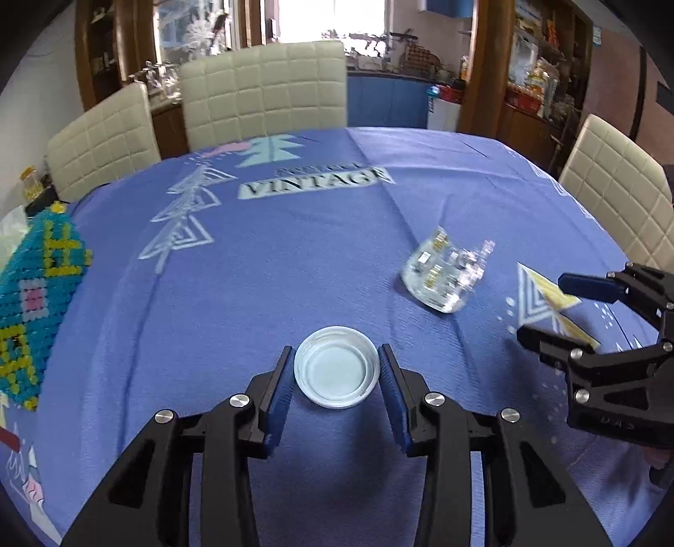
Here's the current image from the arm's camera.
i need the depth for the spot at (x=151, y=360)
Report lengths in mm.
128 millimeters
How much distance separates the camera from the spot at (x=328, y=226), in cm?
20.8 centimeters
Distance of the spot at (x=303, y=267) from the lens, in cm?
17.8 centimeters
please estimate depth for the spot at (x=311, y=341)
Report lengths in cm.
12.2 centimeters
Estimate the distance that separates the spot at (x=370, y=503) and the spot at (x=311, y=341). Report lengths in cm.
8.5 centimeters
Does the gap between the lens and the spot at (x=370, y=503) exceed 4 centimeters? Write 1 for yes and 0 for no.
1
